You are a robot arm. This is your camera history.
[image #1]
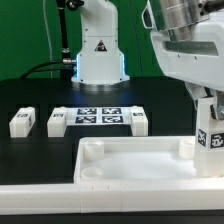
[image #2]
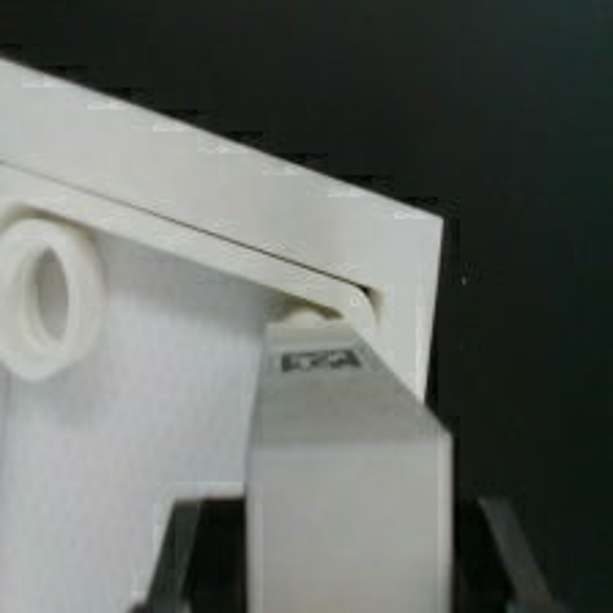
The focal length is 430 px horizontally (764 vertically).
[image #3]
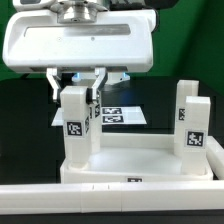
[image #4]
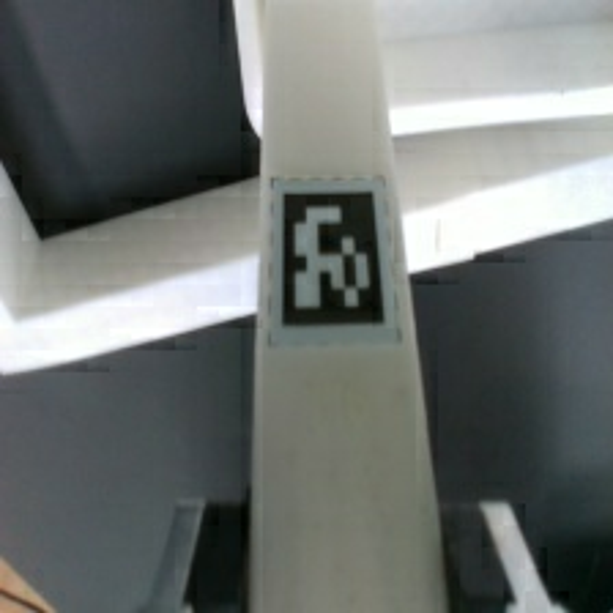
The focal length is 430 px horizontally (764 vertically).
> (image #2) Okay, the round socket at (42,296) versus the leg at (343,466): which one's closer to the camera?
the leg
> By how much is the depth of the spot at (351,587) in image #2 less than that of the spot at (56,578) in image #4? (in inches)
12.4 inches
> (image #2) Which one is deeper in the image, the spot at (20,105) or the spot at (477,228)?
the spot at (477,228)
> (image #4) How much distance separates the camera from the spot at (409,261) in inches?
7.3 inches
